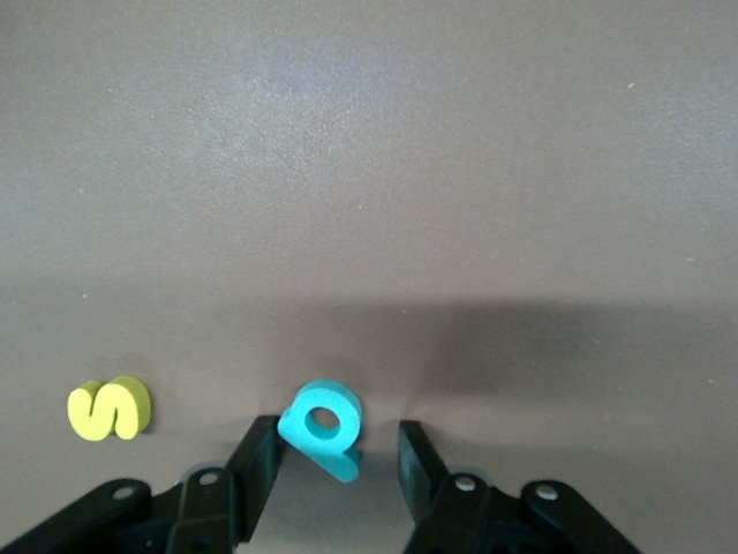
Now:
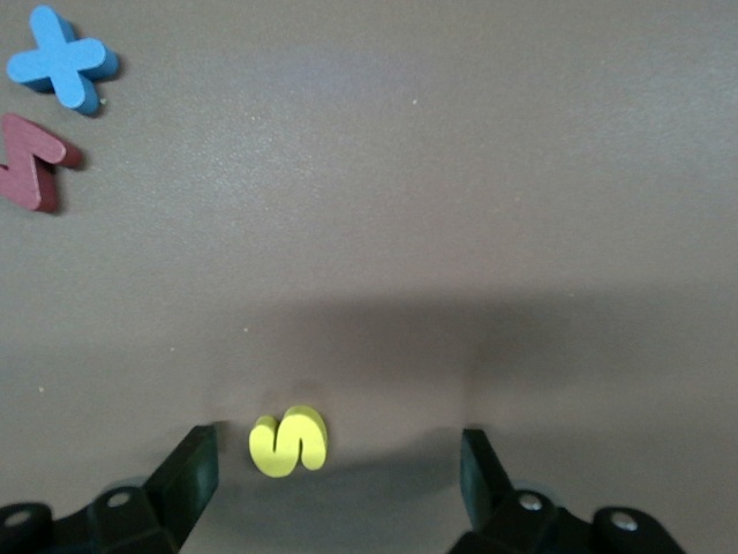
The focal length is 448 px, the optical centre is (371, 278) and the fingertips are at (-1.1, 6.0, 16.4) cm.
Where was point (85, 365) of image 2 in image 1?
out of view
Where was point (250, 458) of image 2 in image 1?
[68, 419]
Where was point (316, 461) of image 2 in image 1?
[128, 431]
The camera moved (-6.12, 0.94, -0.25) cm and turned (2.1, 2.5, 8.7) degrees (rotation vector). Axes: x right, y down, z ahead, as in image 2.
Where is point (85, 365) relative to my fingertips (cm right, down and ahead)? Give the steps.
Match in image 1: out of view, so can't triangulate
Depth ≈ 15.2 cm
Right of the camera = (x - centre x) × depth / focal length = (85 - 371) × 15.2 / 448 = -9.7 cm
Down from the camera = (y - centre y) × depth / focal length = (365 - 278) × 15.2 / 448 = 3.0 cm
Offset = (right, down, depth) - fingertips = (-9.7, 3.0, 15.2) - (-1.1, 6.0, 16.4) = (-8.6, -3.0, -1.2) cm
If I closed now, would that point be between the fingertips? no
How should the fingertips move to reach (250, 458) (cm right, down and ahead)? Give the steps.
Match in image 1: (68, 419)
Lens distortion: small
With the camera's turn undone = (68, 419) rotated by (-2.1, -2.5, -8.7) degrees = (62, 490)
Disparity in x = 62 - 250 = -188 px
Pixels from centre = 62 - 371 = -309 px
Depth = (focal length × move right - pixels from centre × move ahead) / disparity = (448 × (-6.12) - (-309) × (-0.25)) / (-188) = (-2741.76 - 77.25) / (-188) = -2819.01 / (-188) = 15.0 cm
Right of the camera = (x - centre x) × depth / focal length = (250 - 371) × 15.0 / 448 = -4.1 cm
Down from the camera = (y - centre y) × depth / focal length = (458 - 278) × 15.0 / 448 = 6.0 cm
Offset = (right, down, depth) - fingertips = (-4.1, 6.0, 15.0) - (-1.1, 6.0, 16.4) = (-3.0, 0.0, -1.4) cm
If I closed now, would that point be between the fingertips? maybe
